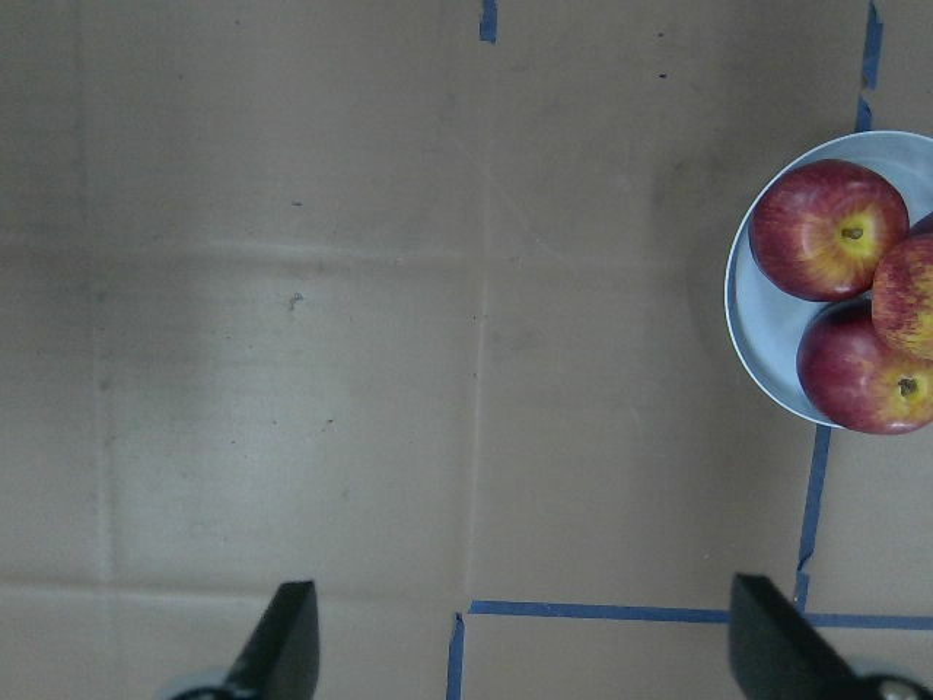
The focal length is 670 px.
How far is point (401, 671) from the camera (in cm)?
47.1
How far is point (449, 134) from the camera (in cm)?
41.6
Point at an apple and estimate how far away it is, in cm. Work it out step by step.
Position in the image: (827, 219)
Edge pixels: (769, 188), (877, 265)
Size in the image = √((877 − 769)² + (265 − 188)²) = 133 px
Physical size ≈ 7.0 cm
Depth = focal length × physical size / size in the image = 670 × 7.0 / 133 = 35.3 cm
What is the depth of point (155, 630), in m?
0.466
